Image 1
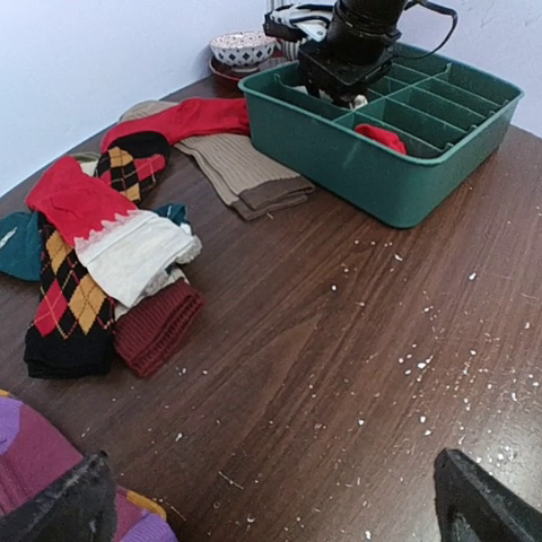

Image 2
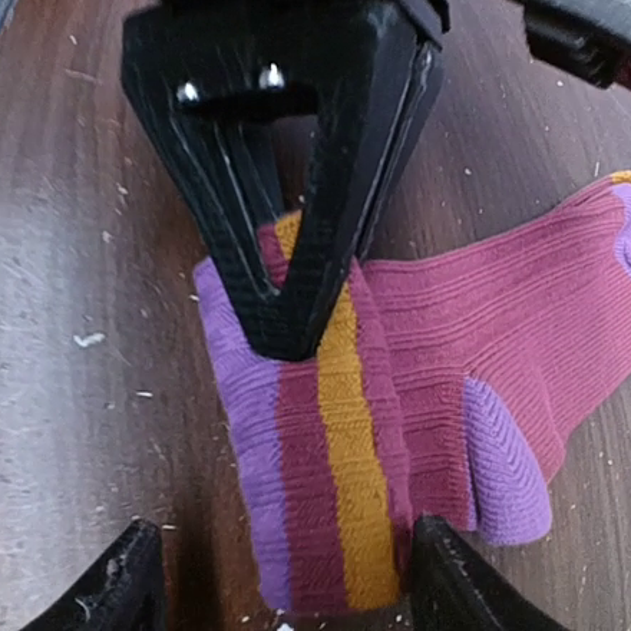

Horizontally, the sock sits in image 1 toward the left.
